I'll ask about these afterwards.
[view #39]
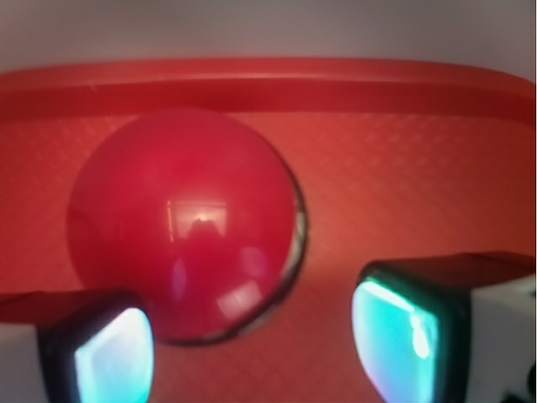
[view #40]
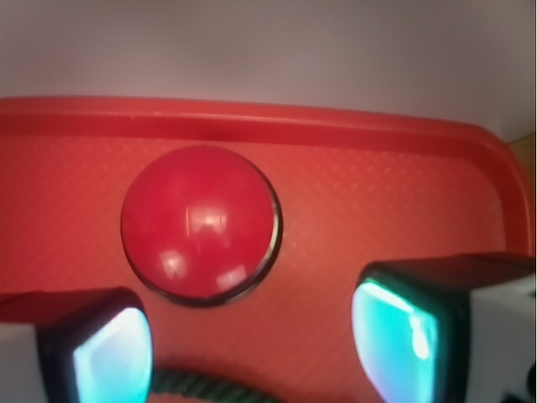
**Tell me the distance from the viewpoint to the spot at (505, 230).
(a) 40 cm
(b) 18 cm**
(b) 18 cm

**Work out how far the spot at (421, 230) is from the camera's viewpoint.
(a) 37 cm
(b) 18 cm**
(b) 18 cm

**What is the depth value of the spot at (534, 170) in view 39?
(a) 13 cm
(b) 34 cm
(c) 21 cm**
(a) 13 cm

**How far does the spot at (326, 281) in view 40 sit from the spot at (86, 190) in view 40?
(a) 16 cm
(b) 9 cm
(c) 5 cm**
(a) 16 cm

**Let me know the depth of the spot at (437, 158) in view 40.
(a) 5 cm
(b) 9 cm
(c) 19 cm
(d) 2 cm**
(c) 19 cm

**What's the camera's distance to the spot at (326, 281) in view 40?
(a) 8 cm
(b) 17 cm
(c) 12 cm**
(b) 17 cm

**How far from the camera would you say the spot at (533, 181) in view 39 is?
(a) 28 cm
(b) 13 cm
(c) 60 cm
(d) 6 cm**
(b) 13 cm

